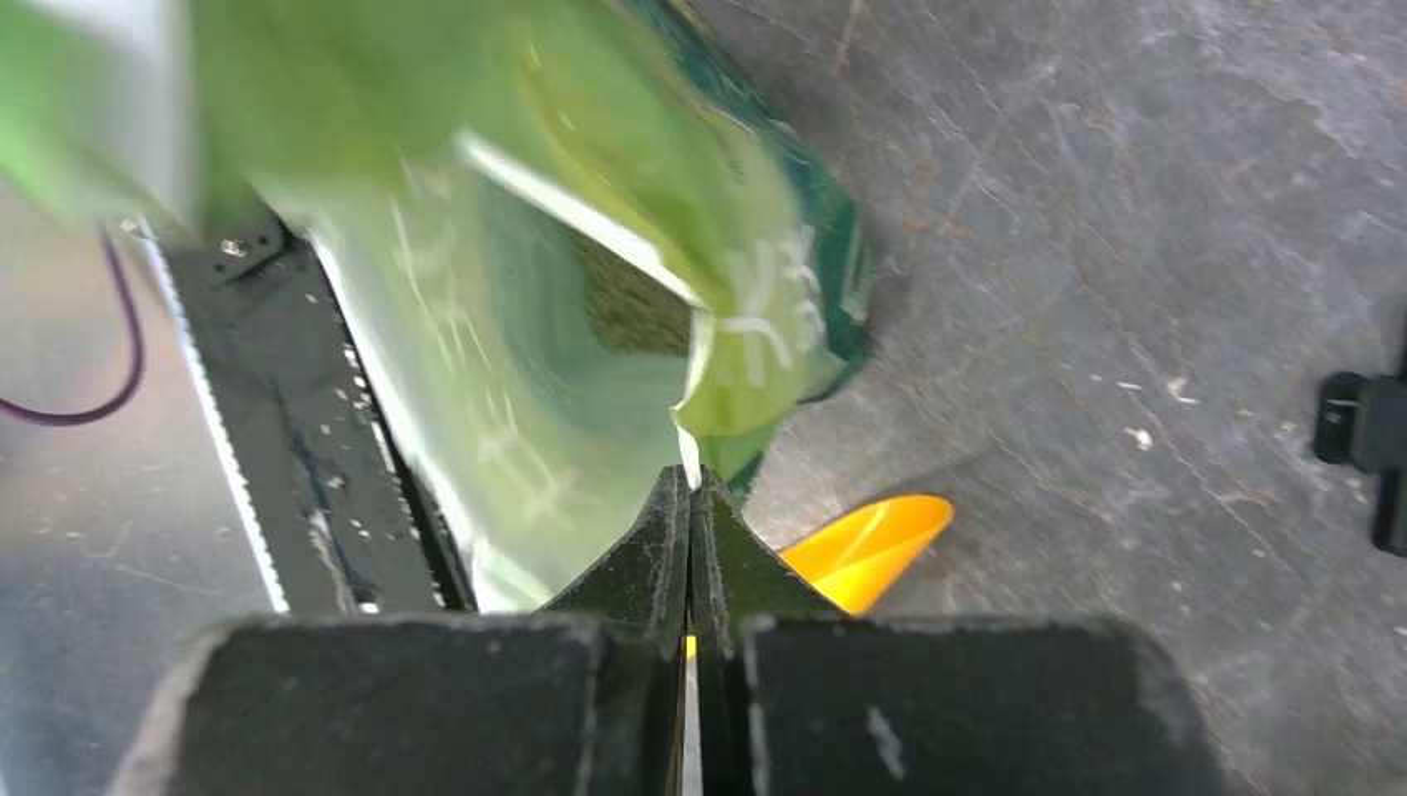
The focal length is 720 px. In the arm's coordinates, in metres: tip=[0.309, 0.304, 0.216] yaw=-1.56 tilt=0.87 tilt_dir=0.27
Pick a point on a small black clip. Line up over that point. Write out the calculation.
Small black clip: at (1361, 423)
Spot straight below the gripper: (817, 413)
Gap right in the image: about 0.205 m
Gap up in the image: about 0.001 m
Image right, in the arm's axes = (cos(yaw), sin(yaw)) = (cos(-1.56), sin(-1.56)) = (0.011, -1.000)
Image up, in the arm's axes = (-sin(yaw), cos(yaw)) = (1.000, 0.011)
Move = gap right * image right + gap up * image up = 0.205 * (0.011, -1.000) + 0.001 * (1.000, 0.011) = (0.003, -0.205) m
Goal = tip + move = (0.309, 0.304) + (0.003, -0.205) = (0.312, 0.099) m
Distance to move = sqrt(0.003^2 + (-0.205)^2) = 0.205 m
Lined up already (within 0.02 m)? 0.205 >= 0.02, so no
